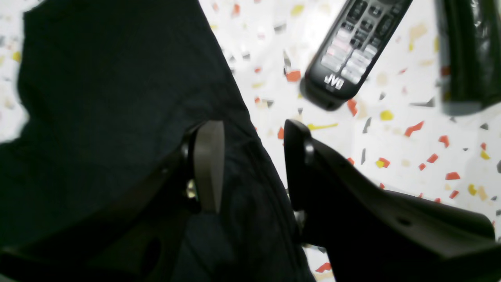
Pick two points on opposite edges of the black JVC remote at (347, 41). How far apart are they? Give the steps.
True span ≈ 4.6 cm
Endpoints: (329, 31), (376, 59)
Apparent span = √((376 − 329)² + (59 − 31)²) = 55 px
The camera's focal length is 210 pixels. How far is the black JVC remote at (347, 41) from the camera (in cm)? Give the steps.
Depth = focal length × true span ÷ apparent span = 210 × 4.6 ÷ 55 = 17.6 cm
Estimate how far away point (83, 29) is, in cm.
19.5
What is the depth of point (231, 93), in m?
0.19
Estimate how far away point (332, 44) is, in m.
0.18
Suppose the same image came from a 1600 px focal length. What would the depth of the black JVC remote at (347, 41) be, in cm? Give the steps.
Depth = focal length × true span ÷ apparent span = 1600 × 4.6 ÷ 55 = 133.8 cm
